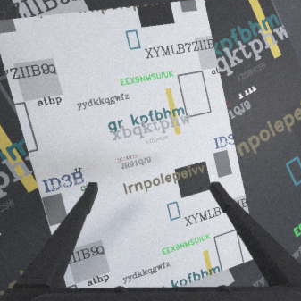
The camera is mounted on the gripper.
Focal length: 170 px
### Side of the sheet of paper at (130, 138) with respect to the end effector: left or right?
Left, that's it.

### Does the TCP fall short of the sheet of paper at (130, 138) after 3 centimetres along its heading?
yep

